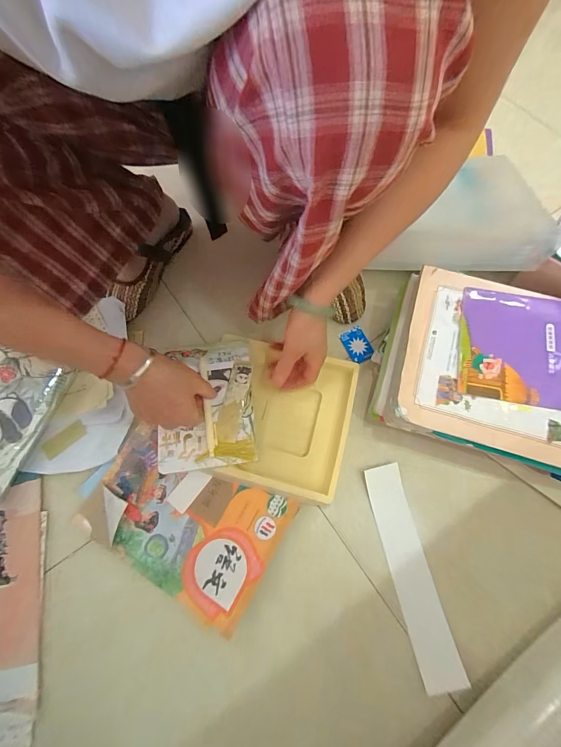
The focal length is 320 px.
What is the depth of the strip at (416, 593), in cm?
41.3
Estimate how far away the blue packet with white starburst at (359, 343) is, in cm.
51.8
